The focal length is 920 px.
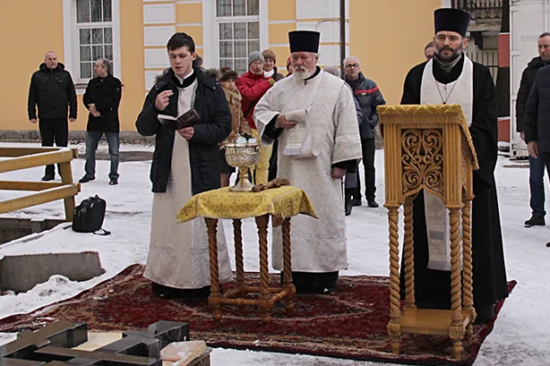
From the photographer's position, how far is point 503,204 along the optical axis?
1040cm

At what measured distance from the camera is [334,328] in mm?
5548

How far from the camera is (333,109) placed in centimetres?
642

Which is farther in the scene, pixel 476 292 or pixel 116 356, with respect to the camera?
pixel 476 292

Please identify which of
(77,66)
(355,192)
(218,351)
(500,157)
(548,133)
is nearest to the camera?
(218,351)

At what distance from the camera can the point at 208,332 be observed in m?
5.57

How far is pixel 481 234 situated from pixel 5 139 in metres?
15.0

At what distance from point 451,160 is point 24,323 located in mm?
2861

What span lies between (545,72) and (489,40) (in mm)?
16653

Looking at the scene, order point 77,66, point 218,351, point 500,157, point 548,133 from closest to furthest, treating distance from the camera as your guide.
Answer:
point 218,351 → point 548,133 → point 500,157 → point 77,66

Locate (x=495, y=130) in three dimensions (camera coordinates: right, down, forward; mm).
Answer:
(1334, -319, 5505)

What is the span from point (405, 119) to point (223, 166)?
5000 mm

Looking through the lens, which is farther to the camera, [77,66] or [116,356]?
[77,66]

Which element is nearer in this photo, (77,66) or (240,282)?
(240,282)

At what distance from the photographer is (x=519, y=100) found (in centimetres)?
1029

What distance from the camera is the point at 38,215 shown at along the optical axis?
10034mm

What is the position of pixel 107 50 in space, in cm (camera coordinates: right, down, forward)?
(-322, -256, 1799)

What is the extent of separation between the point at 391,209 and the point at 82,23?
14.4 metres

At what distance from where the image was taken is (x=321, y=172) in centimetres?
643

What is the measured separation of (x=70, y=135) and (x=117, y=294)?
40.2 ft

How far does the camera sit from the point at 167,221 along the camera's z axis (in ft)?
21.0

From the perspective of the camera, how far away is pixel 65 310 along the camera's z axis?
20.3ft

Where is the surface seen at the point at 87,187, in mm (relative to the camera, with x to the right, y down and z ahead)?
(-2438, 54, 12269)
